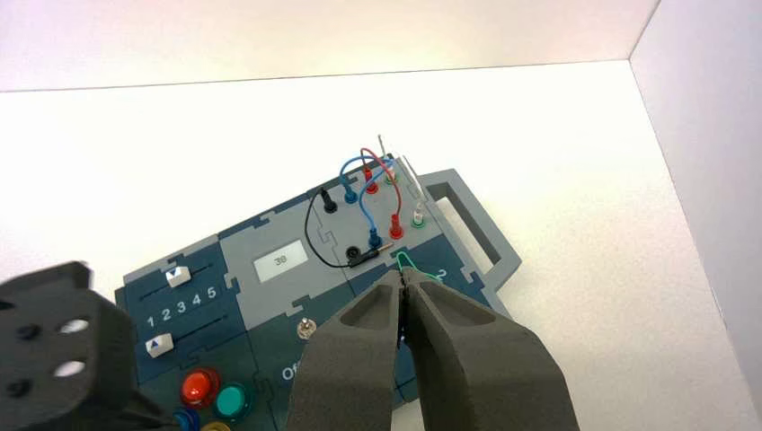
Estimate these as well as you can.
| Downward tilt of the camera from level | 61° |
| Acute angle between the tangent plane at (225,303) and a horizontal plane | 1° |
